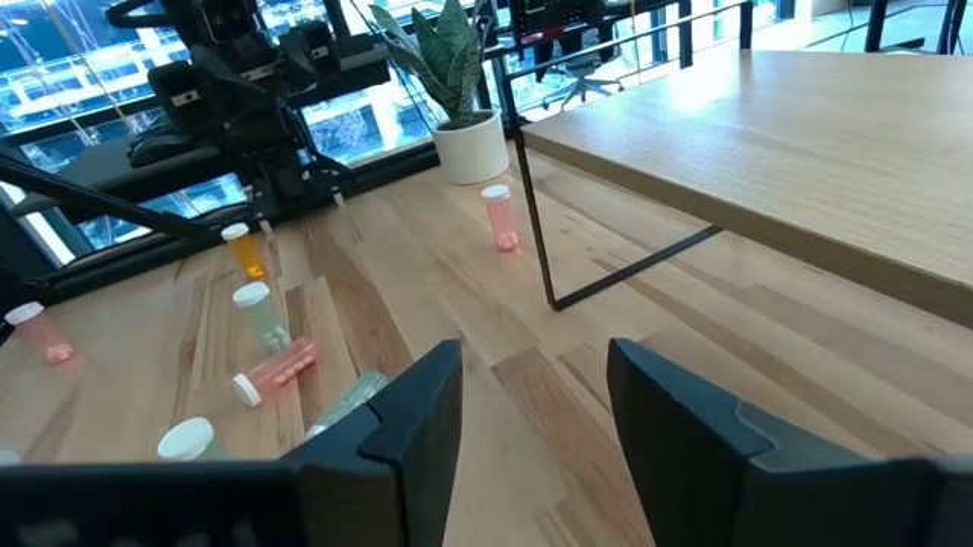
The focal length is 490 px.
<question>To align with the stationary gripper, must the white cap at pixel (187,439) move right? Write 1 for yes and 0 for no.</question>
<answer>1</answer>
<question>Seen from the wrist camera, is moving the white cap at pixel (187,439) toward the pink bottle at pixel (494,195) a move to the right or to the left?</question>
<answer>Right.</answer>
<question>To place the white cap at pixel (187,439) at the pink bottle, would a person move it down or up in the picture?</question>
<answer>Up.</answer>
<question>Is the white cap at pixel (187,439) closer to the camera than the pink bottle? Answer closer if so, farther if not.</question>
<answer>Closer.</answer>
